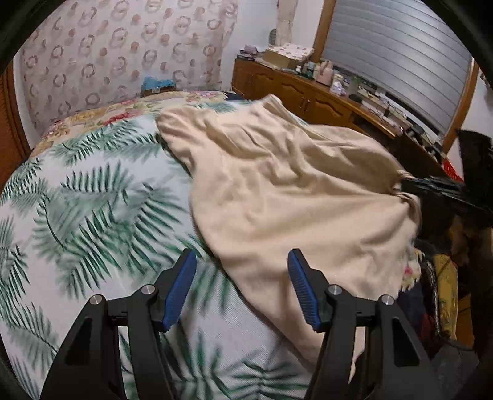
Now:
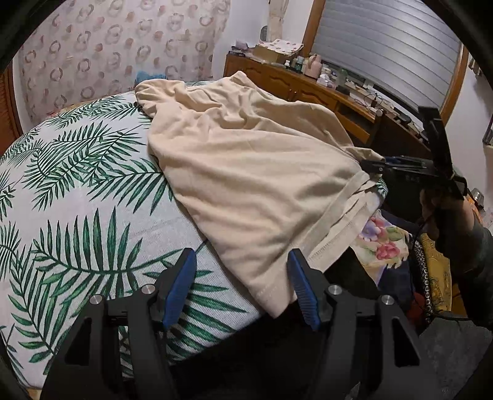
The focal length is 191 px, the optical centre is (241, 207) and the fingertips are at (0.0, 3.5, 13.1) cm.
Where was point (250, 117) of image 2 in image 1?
[304, 172]
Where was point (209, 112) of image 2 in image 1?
[258, 166]
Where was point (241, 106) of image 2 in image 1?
[291, 155]
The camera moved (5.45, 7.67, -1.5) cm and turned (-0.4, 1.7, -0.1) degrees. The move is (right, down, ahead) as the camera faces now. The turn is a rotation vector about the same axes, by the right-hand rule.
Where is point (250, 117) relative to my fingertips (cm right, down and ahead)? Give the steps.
Same point in image 1: (304, 172)
Lens distortion: too large to triangulate
Estimated depth: about 22.3 cm
Right of the camera: about 1.2 cm
Down from the camera: about -11.5 cm
Offset = (right, down, depth) - fingertips = (1.2, -11.5, 22.3) - (0.0, 3.5, 13.1) = (1.2, -15.0, 9.2) cm
Between the fingers? no
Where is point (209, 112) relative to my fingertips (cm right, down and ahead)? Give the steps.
Same point in image 1: (258, 166)
Lens distortion: too large to triangulate
Estimated depth: about 22.5 cm
Right of the camera: about -4.2 cm
Down from the camera: about -12.5 cm
Offset = (right, down, depth) - fingertips = (-4.2, -12.5, 22.5) - (0.0, 3.5, 13.1) = (-4.2, -16.0, 9.4) cm
Between the fingers? no
